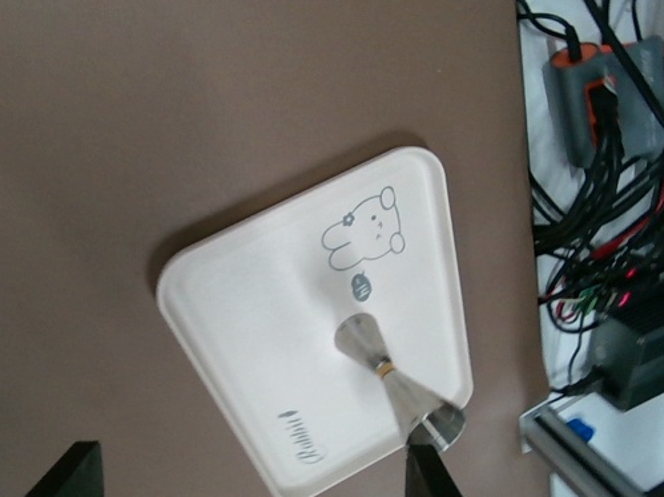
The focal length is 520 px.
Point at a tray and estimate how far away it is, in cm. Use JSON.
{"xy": [242, 314], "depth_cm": 37.7}
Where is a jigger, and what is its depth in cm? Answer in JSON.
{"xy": [395, 380], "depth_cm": 37.4}
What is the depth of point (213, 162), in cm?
31.4
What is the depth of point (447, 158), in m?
0.38
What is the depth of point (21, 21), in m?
0.24
